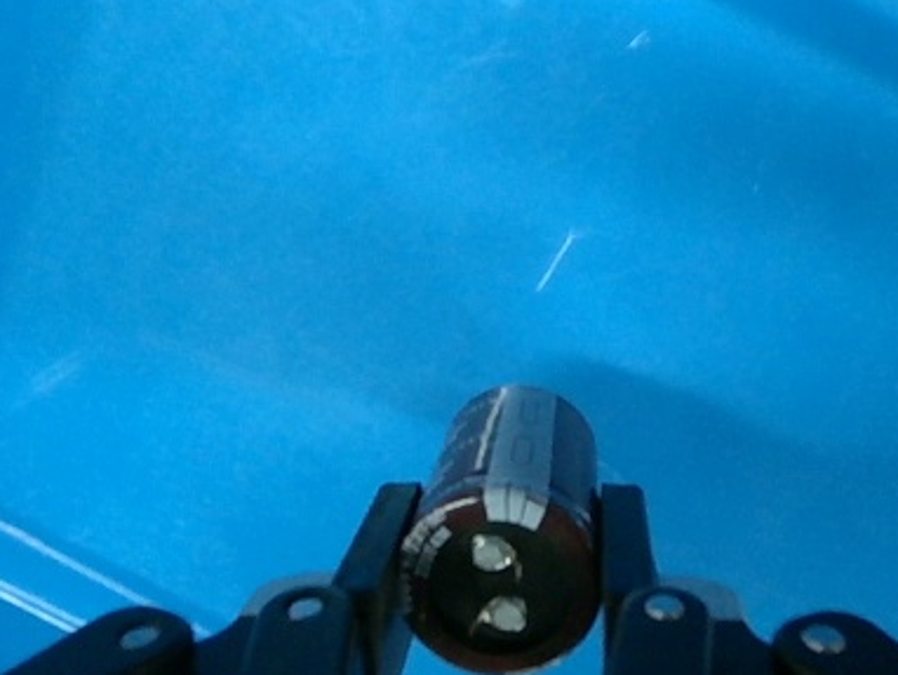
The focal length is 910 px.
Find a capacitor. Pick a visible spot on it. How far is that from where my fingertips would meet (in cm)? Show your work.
Where the fingertips would meet: at (507, 571), depth ≈ 16.4 cm
Capacitor: at (501, 528), depth ≈ 13.4 cm
Ahead = object depth - fingertip depth = 13.4 - 16.4 = -3.0 cm
Right of the fingertips ≈ 0.1 cm
Down from the fingertips ≈ -1.8 cm
Total distance = √(ahead² + right² + down²) = √((-3.0)² + 0.1² + (-1.8)²) = 3.5 cm
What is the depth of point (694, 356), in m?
0.20
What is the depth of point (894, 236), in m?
0.19
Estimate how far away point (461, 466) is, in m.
0.15
